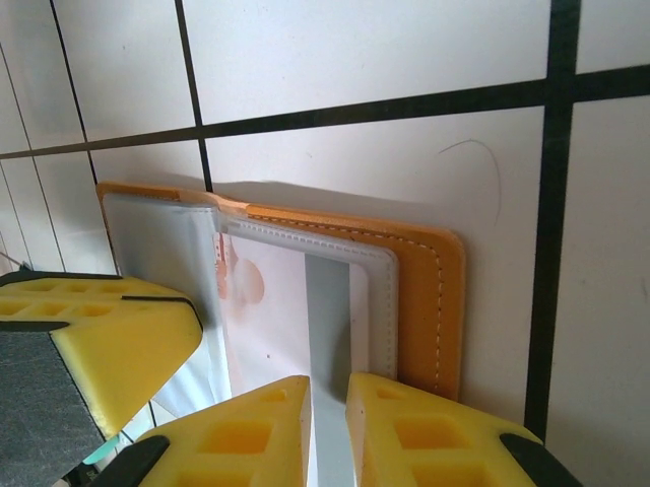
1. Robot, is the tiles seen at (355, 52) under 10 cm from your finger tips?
Yes
